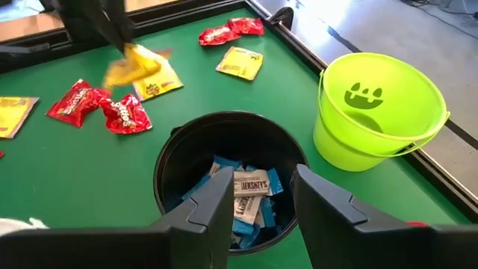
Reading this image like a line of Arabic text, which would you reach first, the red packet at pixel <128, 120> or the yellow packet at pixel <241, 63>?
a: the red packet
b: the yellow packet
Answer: b
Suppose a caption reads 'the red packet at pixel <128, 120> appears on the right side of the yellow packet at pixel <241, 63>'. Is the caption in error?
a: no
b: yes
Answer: b
